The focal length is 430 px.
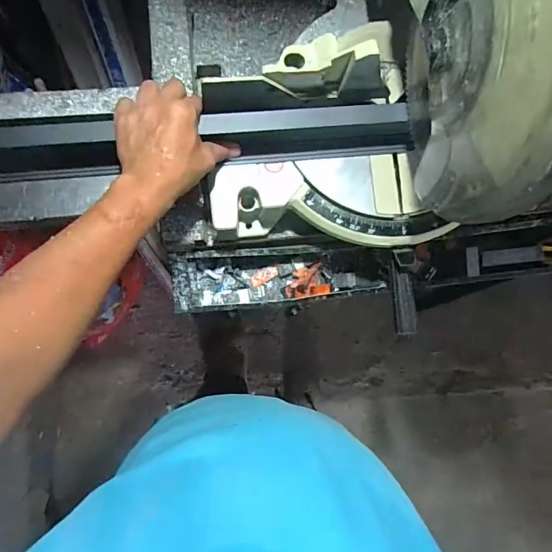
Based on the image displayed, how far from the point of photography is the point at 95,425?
4.207 feet

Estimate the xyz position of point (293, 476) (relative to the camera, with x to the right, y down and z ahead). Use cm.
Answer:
(1.4, 15.6, 33.2)

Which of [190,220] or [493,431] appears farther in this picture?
[493,431]

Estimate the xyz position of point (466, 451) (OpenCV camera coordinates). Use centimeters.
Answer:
(63.1, 58.3, 141.3)

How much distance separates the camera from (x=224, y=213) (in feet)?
1.644

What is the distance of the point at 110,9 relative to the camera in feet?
2.038

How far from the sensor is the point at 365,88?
0.471 m

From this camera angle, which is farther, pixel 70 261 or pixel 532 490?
pixel 532 490

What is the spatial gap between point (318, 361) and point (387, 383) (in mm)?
233

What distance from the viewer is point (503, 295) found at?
4.738ft

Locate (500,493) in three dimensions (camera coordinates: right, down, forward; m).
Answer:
(0.737, 0.712, 1.396)

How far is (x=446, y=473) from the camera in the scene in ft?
4.562

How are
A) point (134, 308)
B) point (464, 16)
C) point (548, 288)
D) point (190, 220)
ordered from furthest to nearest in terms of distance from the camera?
1. point (548, 288)
2. point (134, 308)
3. point (190, 220)
4. point (464, 16)

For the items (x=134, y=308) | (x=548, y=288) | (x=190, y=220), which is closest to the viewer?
(x=190, y=220)

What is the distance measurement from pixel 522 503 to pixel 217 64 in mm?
1583

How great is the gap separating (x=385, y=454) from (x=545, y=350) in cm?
64.7

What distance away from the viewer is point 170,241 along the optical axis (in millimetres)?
526

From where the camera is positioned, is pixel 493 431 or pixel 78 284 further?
pixel 493 431

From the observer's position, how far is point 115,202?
1.252ft

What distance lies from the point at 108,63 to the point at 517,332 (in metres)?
1.427

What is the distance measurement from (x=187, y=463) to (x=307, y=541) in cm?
12.1

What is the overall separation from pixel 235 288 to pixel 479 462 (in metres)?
1.244

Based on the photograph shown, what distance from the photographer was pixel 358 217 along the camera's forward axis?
1.677 feet
